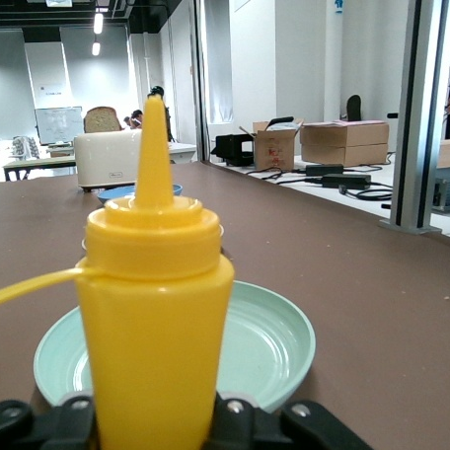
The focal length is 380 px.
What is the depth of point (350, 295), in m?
0.37
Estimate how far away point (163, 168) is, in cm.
8.5
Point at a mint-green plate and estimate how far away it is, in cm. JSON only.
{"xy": [268, 344], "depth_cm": 28.4}
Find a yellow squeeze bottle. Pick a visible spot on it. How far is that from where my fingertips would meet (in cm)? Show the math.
Where the fingertips would meet: pixel (161, 377), depth ≈ 16.4 cm
Yellow squeeze bottle: pixel (155, 291), depth ≈ 8.2 cm
Forward = object depth - fingertip depth = 8.2 - 16.4 = -8.2 cm
Right of the fingertips ≈ 0.4 cm
Down from the fingertips ≈ -4.8 cm
Total distance = sqrt(forward^2 + right^2 + down^2) = sqrt((-8.2)^2 + 0.4^2 + (-4.8)^2) = 9.5 cm
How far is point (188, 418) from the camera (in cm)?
9.9
